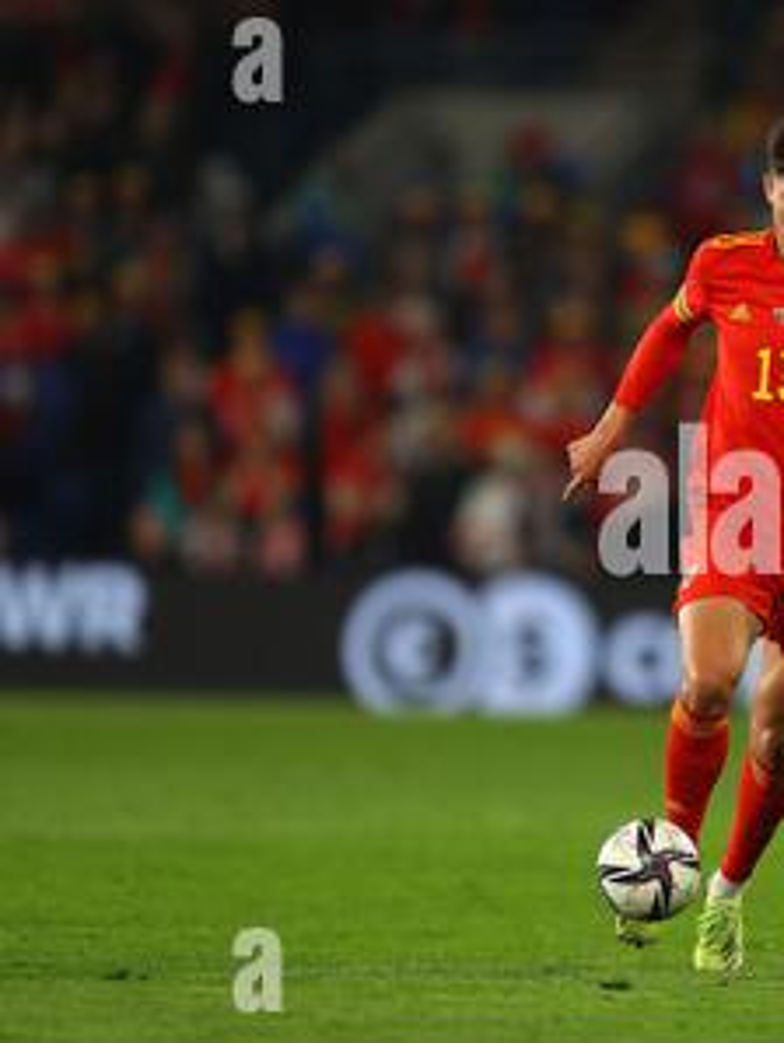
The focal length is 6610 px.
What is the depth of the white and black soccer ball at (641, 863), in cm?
1923.4
